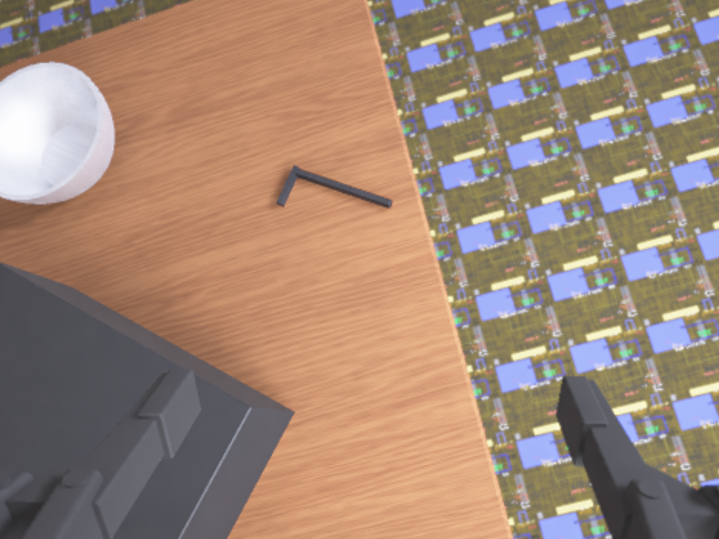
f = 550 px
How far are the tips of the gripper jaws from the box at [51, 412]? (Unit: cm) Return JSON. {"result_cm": 21.5}
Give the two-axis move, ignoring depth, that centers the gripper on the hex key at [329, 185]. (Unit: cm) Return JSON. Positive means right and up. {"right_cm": -4.4, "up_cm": 0.4}
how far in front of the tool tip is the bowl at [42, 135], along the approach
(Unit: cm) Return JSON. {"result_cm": 26.6}
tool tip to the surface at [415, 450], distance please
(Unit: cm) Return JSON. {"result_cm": 16.5}
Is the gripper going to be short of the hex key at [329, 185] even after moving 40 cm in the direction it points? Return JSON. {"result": false}
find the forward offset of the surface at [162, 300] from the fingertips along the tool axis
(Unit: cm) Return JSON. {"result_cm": 18.8}
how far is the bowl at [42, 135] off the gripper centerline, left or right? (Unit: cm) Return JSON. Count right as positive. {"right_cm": -24.7}
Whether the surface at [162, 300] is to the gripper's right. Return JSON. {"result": false}
